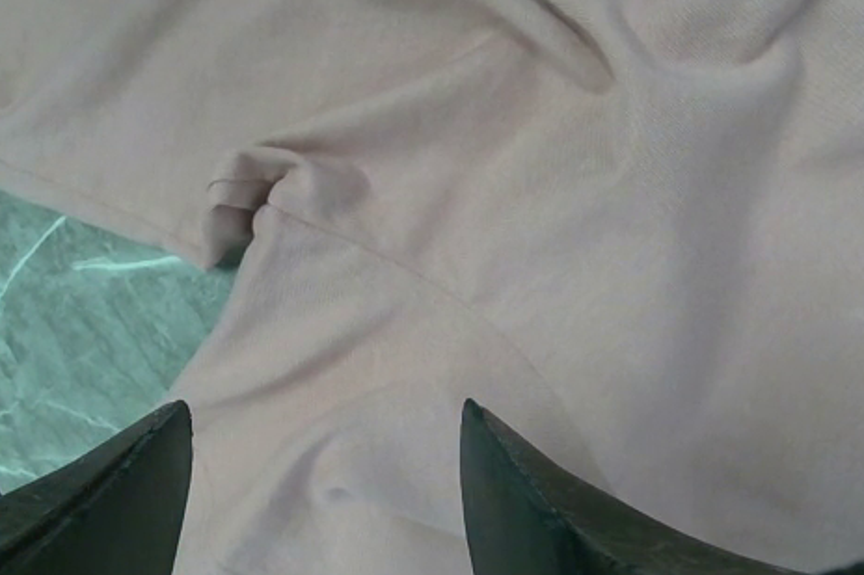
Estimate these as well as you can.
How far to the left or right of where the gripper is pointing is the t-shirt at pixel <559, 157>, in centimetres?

right: 6.1

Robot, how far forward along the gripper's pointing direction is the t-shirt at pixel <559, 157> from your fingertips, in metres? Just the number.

0.079

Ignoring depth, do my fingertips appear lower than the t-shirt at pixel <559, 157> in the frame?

yes

